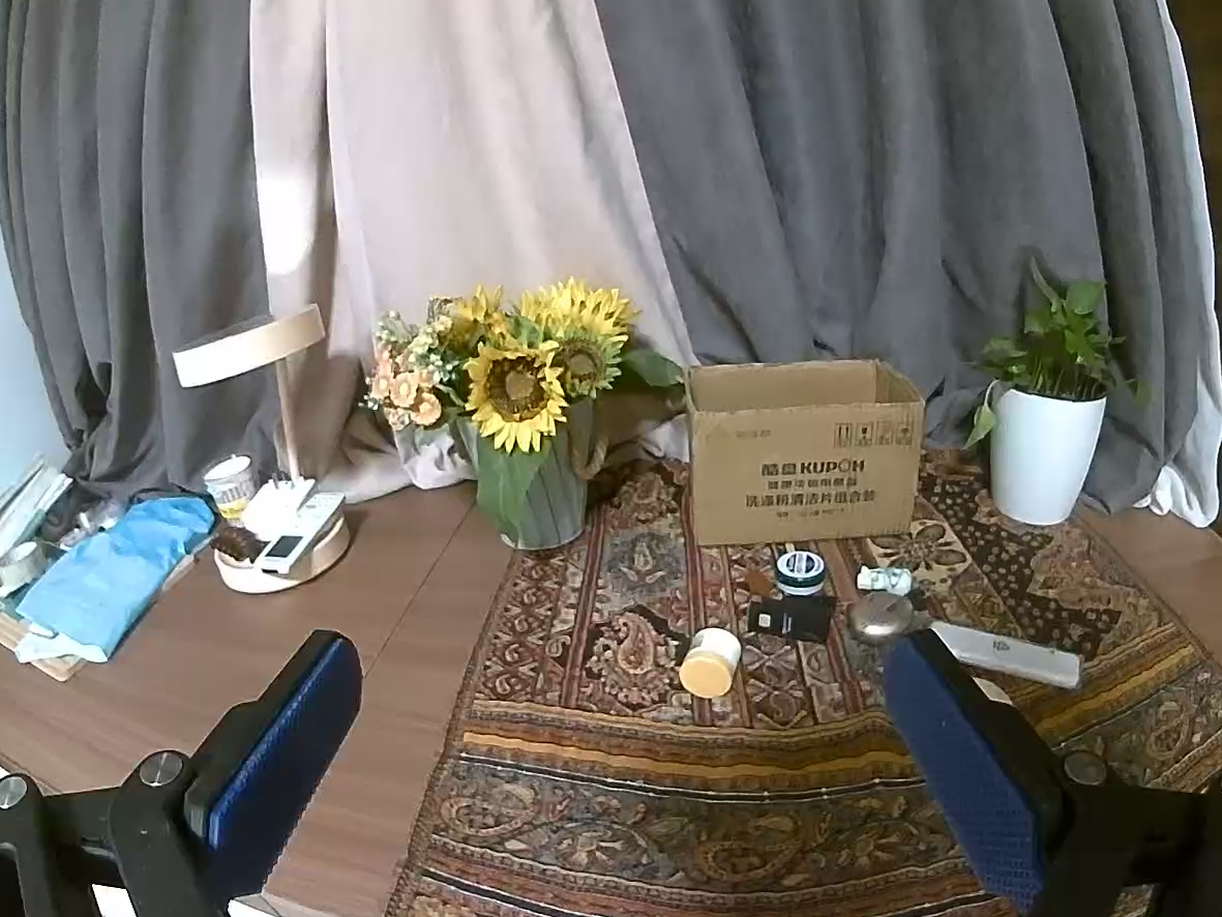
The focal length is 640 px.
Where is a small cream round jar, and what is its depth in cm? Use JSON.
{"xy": [711, 658], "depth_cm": 43.8}
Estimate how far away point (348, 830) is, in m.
0.346
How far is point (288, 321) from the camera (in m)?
0.552
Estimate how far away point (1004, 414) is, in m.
0.584
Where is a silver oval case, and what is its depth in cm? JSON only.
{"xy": [883, 620], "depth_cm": 46.5}
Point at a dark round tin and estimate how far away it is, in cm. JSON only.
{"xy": [801, 568], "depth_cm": 55.9}
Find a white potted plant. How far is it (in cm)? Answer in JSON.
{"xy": [1047, 423], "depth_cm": 54.3}
